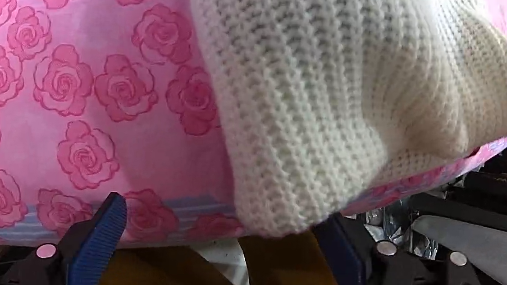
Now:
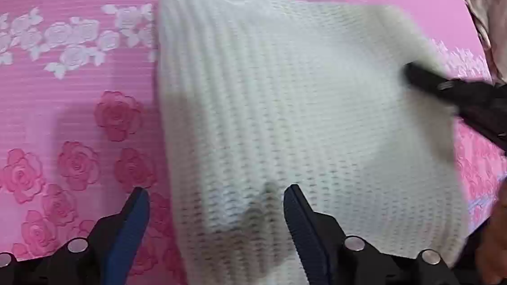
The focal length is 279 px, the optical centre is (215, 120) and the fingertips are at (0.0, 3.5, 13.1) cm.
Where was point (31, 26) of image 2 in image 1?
out of view
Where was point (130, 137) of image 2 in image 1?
out of view
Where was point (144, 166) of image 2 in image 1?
out of view
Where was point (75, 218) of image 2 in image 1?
[48, 44]
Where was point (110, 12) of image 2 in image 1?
out of view
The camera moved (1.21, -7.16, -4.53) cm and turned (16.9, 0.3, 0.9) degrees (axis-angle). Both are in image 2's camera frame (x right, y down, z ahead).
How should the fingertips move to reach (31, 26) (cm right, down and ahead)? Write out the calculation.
Same point in image 1: out of view, so can't triangulate
Estimated depth: about 20.6 cm
Right of the camera: about -16.9 cm
Down from the camera: about -8.7 cm
From the fingertips = (right, down, depth) - fingertips = (-16.9, -8.7, 20.6) - (0.0, 3.5, 13.1) = (-16.9, -12.2, 7.5) cm
Is that point where the fingertips would close? no
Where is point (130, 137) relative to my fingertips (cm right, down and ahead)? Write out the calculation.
Same point in image 1: out of view, so can't triangulate
Estimated depth: about 20.2 cm
Right of the camera: about -6.3 cm
Down from the camera: about 1.3 cm
From the fingertips = (right, down, depth) - fingertips = (-6.3, 1.3, 20.2) - (0.0, 3.5, 13.1) = (-6.3, -2.2, 7.1) cm
Is that point where the fingertips would close? no
